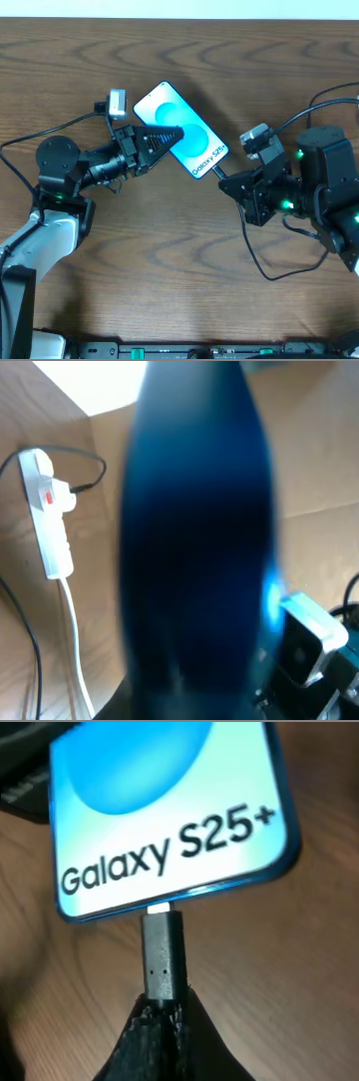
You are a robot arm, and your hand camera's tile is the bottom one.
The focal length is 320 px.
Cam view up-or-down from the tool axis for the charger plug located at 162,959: up
